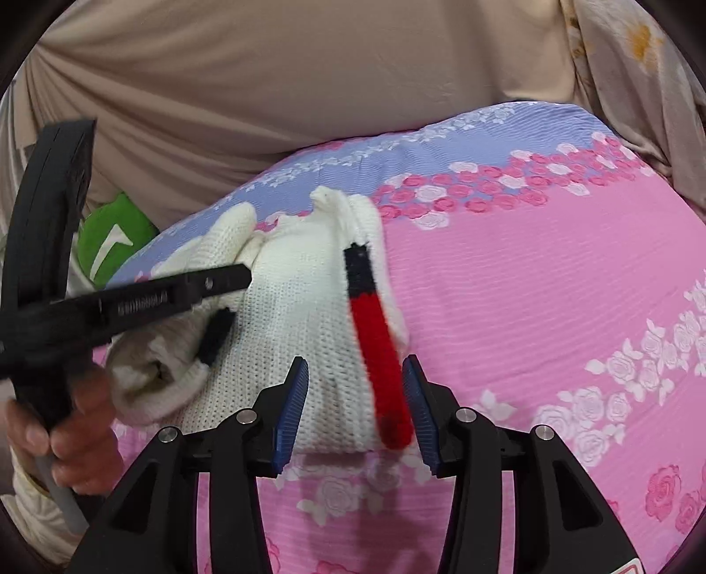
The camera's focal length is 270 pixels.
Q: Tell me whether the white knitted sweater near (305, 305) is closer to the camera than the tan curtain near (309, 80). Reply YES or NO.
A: YES
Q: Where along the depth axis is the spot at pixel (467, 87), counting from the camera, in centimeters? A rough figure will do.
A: ~39 cm
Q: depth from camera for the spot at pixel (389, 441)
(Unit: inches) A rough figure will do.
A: ~5 in
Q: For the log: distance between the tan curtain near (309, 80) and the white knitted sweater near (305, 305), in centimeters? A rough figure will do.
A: ~47 cm
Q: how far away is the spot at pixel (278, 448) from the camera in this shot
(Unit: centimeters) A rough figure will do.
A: ~7 cm
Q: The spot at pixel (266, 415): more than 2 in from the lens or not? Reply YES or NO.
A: YES
